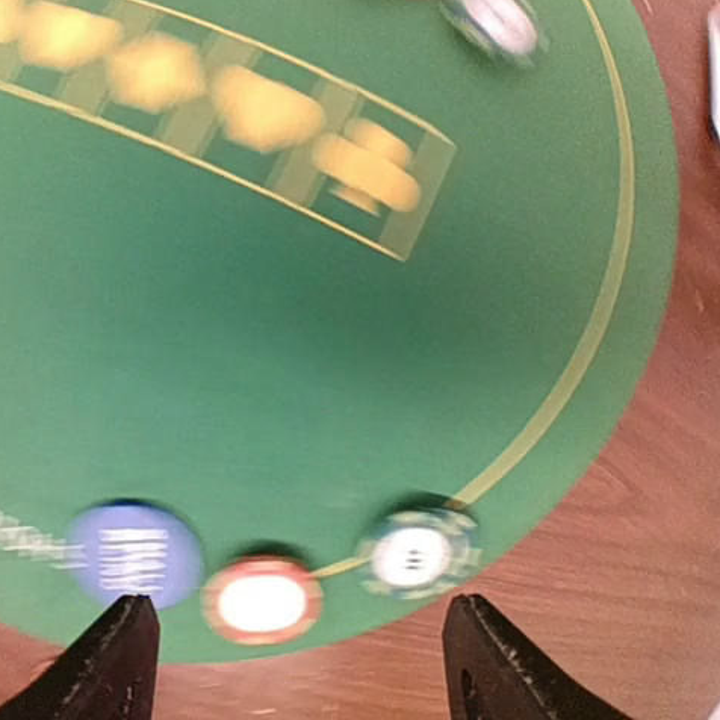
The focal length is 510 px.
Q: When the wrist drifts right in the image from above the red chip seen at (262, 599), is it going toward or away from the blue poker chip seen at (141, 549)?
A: away from
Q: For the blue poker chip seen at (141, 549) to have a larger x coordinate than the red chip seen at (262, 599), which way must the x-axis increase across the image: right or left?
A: left
